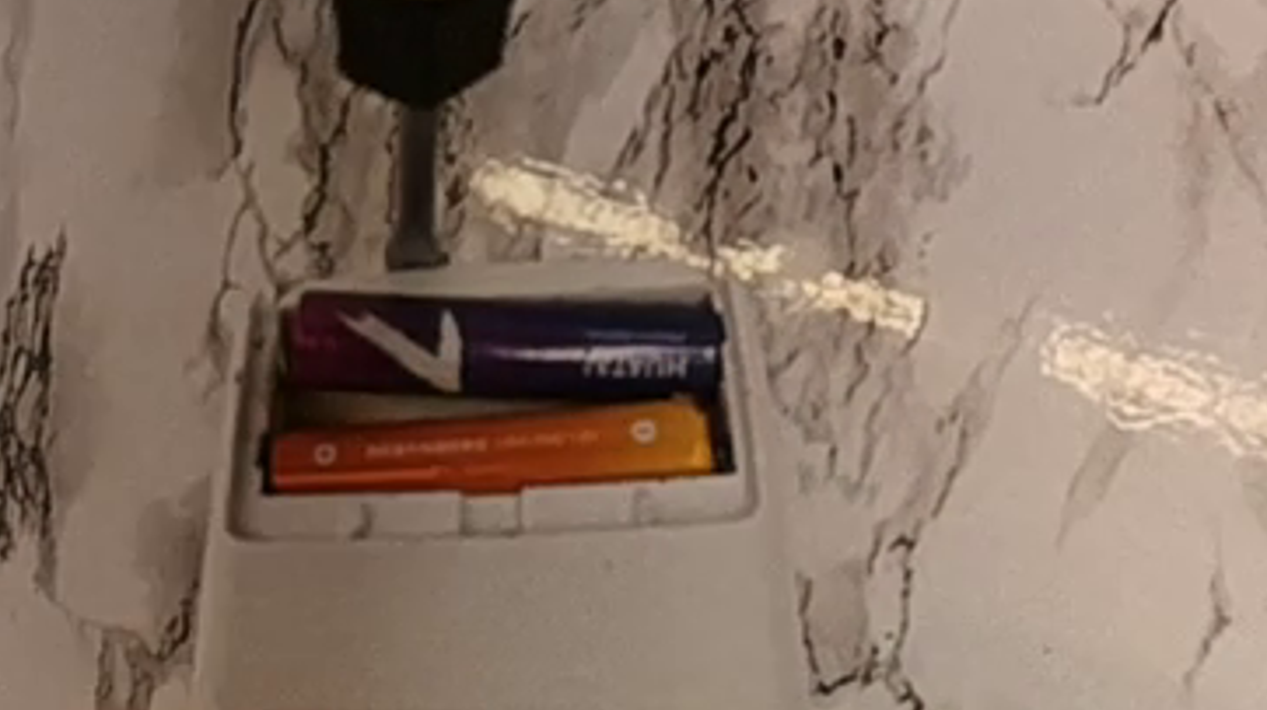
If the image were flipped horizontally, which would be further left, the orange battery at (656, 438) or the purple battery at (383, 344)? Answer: the orange battery
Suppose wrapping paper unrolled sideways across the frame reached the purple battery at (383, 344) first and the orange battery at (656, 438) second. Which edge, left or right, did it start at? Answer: left
